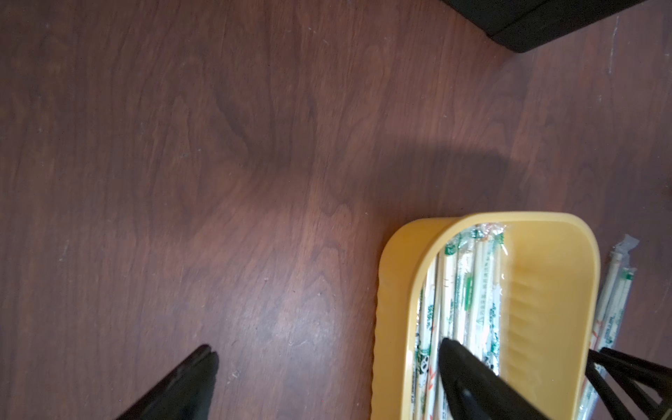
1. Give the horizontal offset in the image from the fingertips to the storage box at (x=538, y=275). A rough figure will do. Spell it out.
right by seven inches
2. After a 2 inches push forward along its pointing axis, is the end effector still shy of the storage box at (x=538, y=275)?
yep
